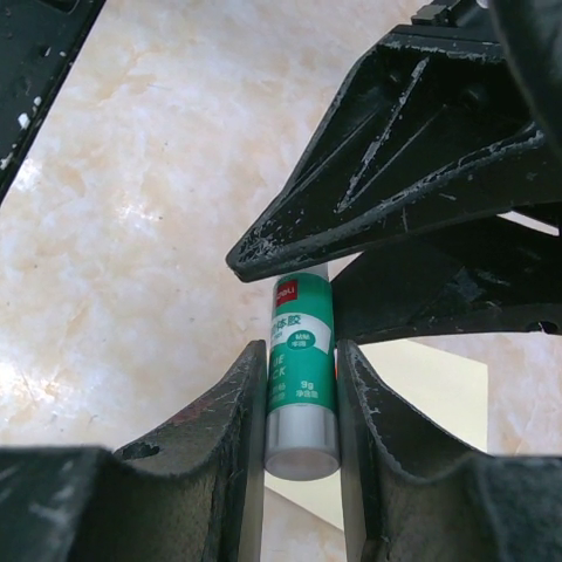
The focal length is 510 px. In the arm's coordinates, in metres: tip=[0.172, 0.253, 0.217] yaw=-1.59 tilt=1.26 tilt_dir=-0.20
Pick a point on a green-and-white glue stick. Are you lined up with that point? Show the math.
Green-and-white glue stick: at (302, 433)
Where the gripper would land if lowered straight down: (305, 354)
Gap right in the picture ≈ -0.011 m
Gap up in the picture ≈ -0.024 m
Picture right, in the arm's axes = (cos(yaw), sin(yaw)) = (cos(-1.59), sin(-1.59)) = (-0.019, -1.000)
Picture up, in the arm's axes = (-sin(yaw), cos(yaw)) = (1.000, -0.019)
Move = gap right × picture right + gap up × picture up = -0.011 × (-0.019, -1.000) + (-0.024) × (1.000, -0.019) = (-0.024, 0.011) m
Goal = tip + move = (0.172, 0.253) + (-0.024, 0.011) = (0.148, 0.264) m
Distance to move = √((-0.024)² + 0.011²) = 0.026 m
Lined up (within 0.02 m)? 0.026 ≥ 0.02, so no
